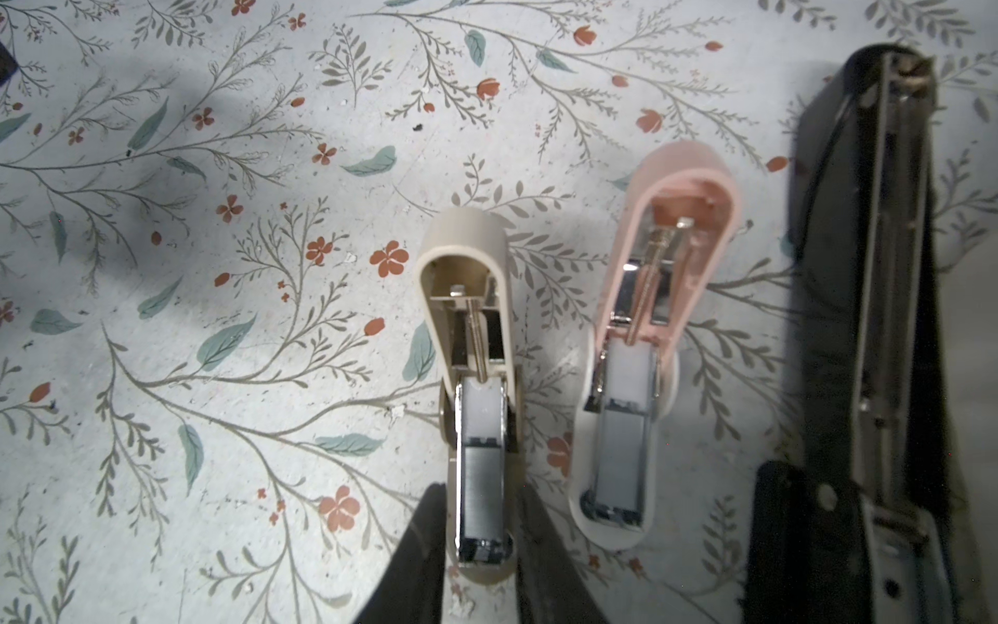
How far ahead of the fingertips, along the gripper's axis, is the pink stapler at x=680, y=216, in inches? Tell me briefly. 0.9 inches from the fingertips.
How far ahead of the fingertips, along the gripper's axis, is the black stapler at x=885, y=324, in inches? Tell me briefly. 0.9 inches from the fingertips.
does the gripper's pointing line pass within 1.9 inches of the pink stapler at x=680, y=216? no
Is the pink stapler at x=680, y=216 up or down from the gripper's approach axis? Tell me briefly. You'd move up.
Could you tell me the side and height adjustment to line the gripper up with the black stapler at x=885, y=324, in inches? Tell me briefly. Adjust 4.6 inches right and 1.5 inches up.
